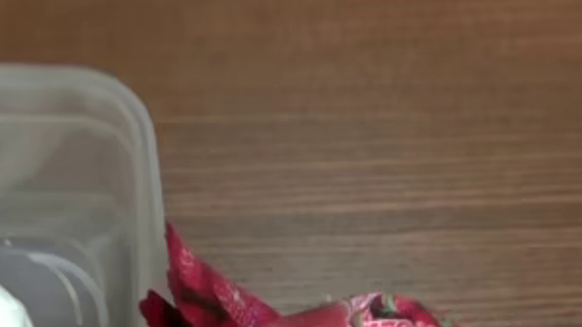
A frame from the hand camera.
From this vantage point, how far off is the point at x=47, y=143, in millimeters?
about 177 mm
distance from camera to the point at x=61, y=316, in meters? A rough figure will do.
about 0.23 m
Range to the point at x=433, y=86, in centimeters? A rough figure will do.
about 30 cm
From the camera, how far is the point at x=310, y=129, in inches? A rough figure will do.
about 11 in
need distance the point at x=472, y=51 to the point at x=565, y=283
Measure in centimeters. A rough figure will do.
about 12 cm
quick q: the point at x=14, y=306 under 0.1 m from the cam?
nope
